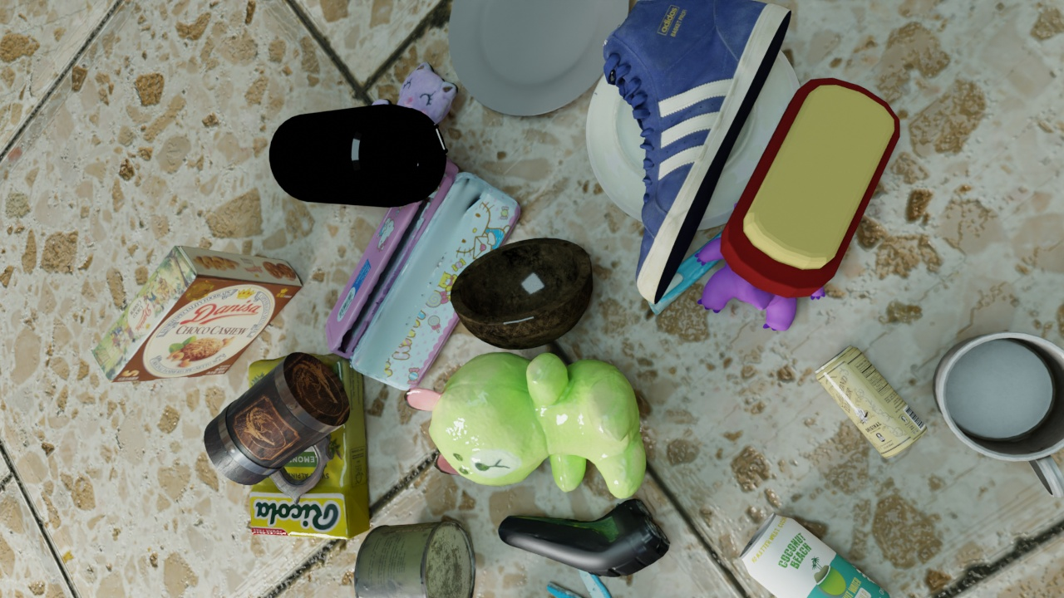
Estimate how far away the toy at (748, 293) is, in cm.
59.3
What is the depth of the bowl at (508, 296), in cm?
65.2
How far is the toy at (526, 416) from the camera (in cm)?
63.9
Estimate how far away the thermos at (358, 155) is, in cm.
67.4
